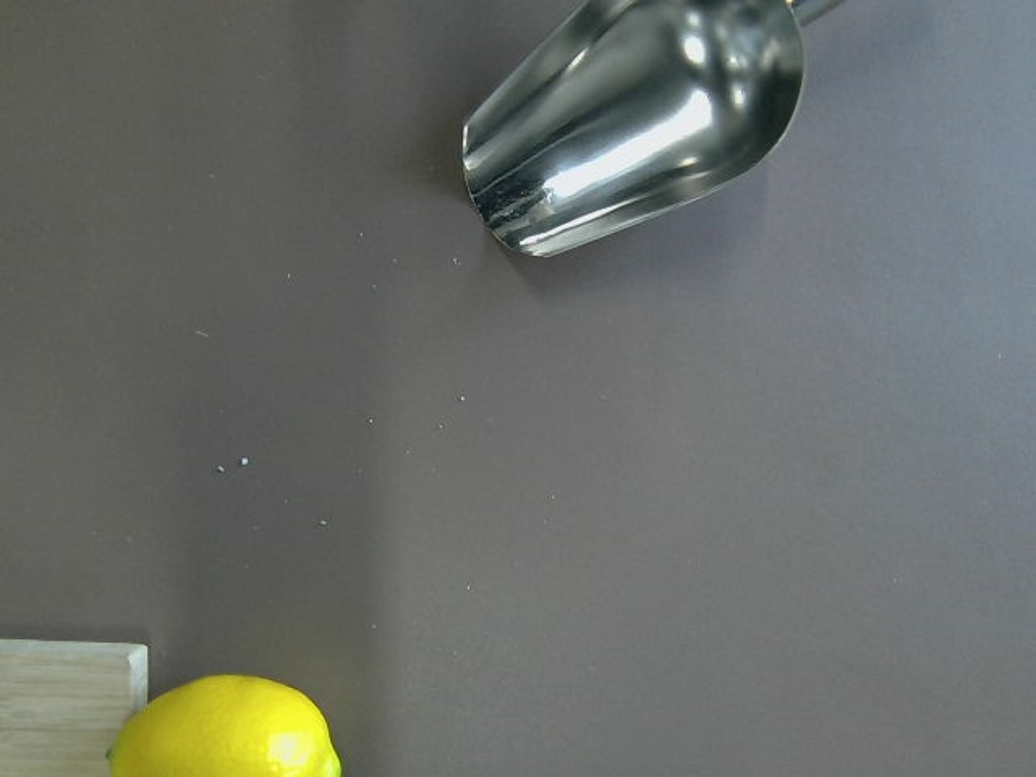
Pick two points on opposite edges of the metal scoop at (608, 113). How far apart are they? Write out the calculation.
Physical size ≈ 15.0 cm
Opposite edges: (463, 173), (800, 35)
Size in pixels = sqrt((800 - 463)^2 + (173 - 35)^2) = 364 px
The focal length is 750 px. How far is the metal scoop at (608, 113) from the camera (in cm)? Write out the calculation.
Depth = focal length * physical size / size in pixels = 750 * 15.0 / 364 = 30.9 cm
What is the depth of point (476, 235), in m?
0.34
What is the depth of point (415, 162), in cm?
34.2
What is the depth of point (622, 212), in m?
0.32
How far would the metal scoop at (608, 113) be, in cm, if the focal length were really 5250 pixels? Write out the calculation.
Depth = focal length * physical size / size in pixels = 5250 * 15.0 / 364 = 216.3 cm
